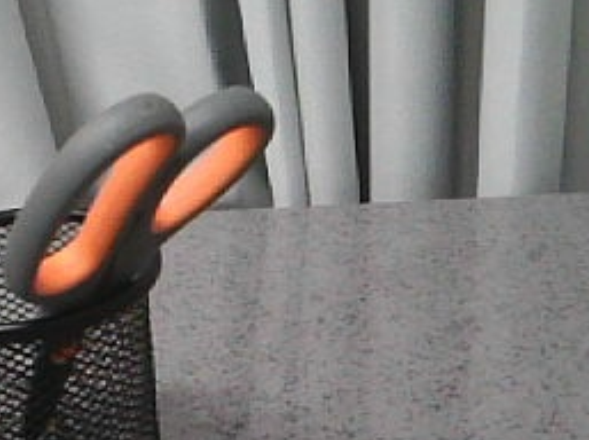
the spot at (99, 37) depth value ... 25 inches.
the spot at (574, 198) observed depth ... 24 inches.
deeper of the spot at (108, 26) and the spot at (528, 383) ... The spot at (108, 26).
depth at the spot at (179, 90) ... 25 inches.
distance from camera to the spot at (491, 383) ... 18 inches.
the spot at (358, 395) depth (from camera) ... 18 inches.
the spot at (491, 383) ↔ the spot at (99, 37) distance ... 12 inches.
